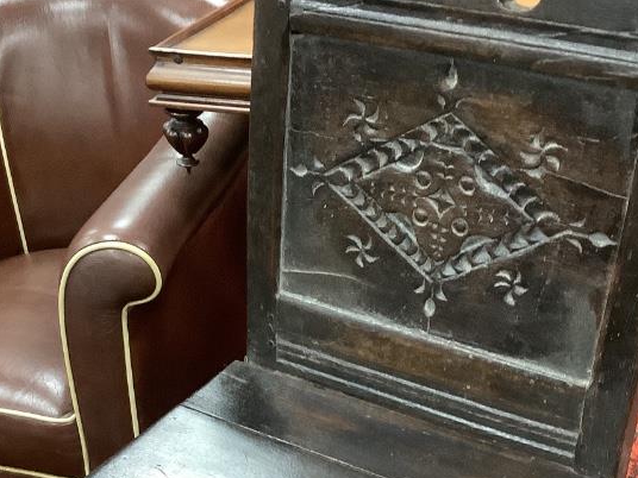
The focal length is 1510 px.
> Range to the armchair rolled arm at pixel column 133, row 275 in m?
1.60 meters
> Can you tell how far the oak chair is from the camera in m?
1.51 meters
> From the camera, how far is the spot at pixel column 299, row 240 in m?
1.53 meters
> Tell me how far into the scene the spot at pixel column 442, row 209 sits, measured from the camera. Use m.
1.44 meters
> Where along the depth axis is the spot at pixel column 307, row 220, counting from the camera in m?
1.52 meters
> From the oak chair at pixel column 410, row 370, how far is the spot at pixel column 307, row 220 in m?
0.18 meters
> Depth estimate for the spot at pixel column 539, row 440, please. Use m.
1.46 meters
